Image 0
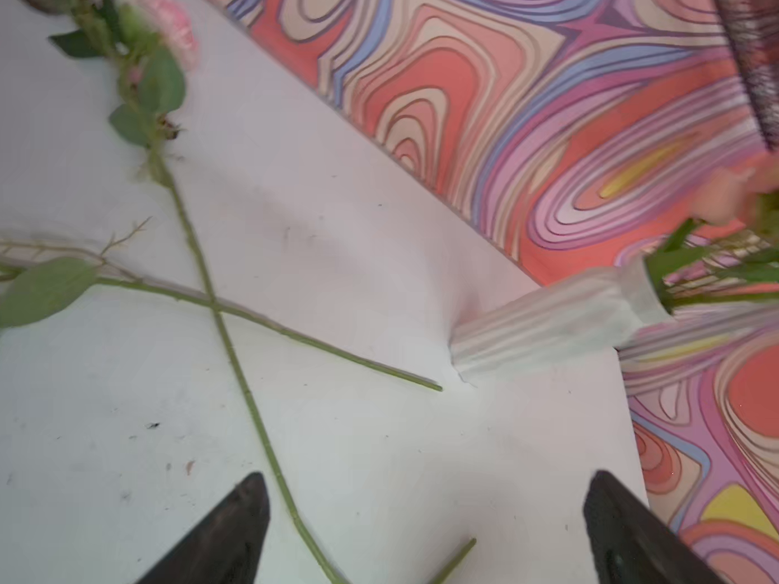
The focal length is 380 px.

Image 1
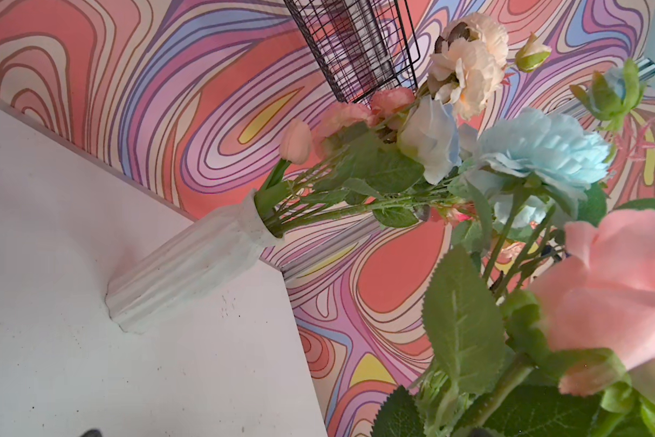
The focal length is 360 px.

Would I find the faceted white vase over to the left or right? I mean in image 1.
Left.
